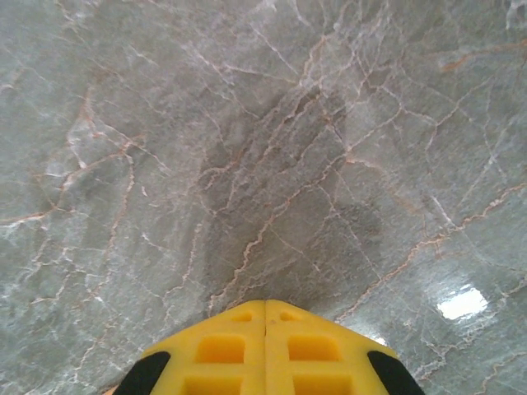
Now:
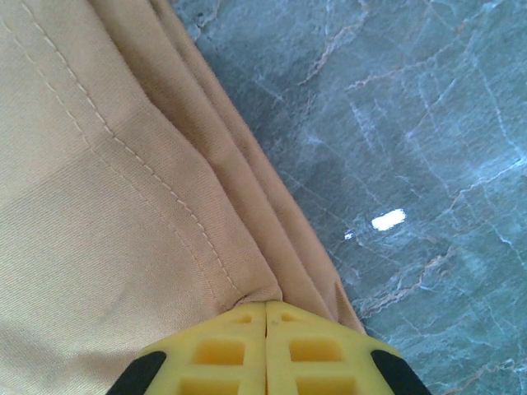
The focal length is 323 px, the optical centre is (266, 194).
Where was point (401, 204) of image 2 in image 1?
out of view
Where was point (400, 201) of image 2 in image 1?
out of view
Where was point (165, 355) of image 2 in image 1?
on the gripper
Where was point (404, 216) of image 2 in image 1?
out of view
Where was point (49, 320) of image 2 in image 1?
out of view
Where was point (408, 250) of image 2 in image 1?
out of view
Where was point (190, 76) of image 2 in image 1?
out of view
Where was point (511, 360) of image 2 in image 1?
out of view
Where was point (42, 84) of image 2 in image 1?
out of view
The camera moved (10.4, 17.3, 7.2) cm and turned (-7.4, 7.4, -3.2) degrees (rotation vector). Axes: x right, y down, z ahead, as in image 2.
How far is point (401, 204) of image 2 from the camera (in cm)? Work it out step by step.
Match in image 1: out of view, so can't triangulate
Estimated depth ≈ 8.7 cm
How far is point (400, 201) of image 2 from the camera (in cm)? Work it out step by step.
Match in image 1: out of view, so can't triangulate
Estimated depth ≈ 8.7 cm
